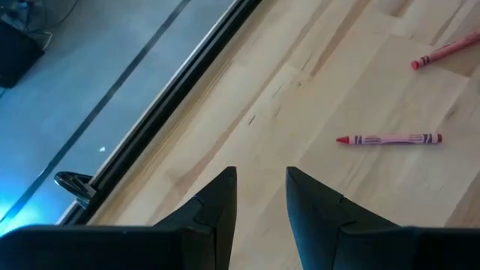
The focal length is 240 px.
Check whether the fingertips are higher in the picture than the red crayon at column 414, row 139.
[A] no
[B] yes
[A]
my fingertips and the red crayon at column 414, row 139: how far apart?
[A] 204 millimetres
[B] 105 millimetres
[A]
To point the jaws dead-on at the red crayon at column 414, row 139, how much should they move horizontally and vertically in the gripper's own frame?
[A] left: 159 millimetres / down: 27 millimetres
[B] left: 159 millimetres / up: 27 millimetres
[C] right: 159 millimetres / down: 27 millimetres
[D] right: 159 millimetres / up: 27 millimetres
[C]
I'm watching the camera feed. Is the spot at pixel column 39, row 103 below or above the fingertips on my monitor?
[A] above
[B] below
[A]
